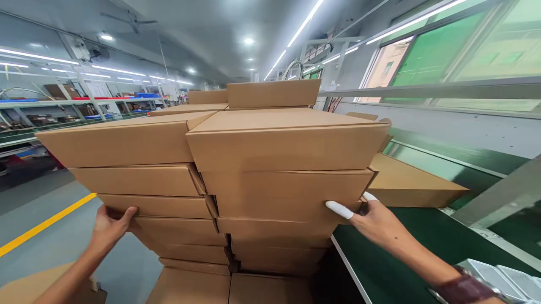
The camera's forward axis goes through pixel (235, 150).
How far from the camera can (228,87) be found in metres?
0.464

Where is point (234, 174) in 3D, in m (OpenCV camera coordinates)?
(-0.001, 0.062, 0.275)

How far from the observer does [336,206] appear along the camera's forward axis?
0.273 metres

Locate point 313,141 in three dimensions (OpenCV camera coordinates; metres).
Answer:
(0.118, -0.017, 0.212)

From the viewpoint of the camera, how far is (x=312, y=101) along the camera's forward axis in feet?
1.571

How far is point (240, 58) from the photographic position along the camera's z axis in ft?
25.701

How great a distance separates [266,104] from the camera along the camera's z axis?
0.486m

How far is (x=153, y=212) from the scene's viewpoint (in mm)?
370

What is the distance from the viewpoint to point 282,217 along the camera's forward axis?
341 millimetres

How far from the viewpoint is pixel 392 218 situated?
24.0 centimetres

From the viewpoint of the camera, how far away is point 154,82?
358.6 cm

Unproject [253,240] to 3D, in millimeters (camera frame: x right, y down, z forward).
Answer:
(55, 354, 418)
